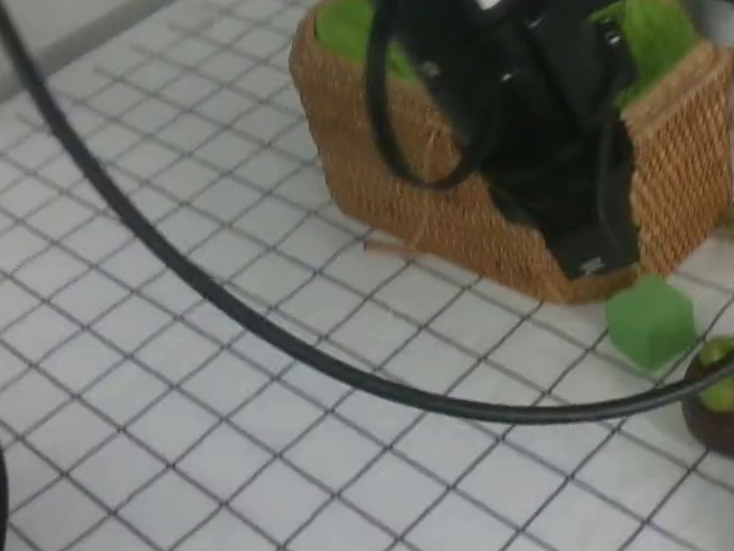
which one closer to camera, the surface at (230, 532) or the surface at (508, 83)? Closer: the surface at (508, 83)
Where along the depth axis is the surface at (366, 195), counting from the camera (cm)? Close to 74.1 cm.
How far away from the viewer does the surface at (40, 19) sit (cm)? Its depth is about 110.8 cm.
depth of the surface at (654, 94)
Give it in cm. Somewhere near 58.5 cm.
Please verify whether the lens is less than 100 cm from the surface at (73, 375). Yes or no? yes
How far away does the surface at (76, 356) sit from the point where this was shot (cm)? The camera is 74.0 cm from the surface at (76, 356).
